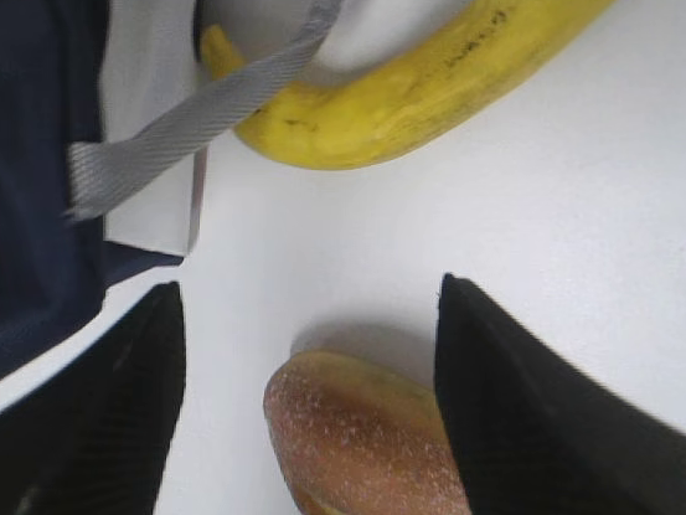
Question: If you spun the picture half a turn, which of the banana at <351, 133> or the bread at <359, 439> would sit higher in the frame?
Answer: the bread

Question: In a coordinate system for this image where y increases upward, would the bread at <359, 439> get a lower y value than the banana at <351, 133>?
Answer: yes

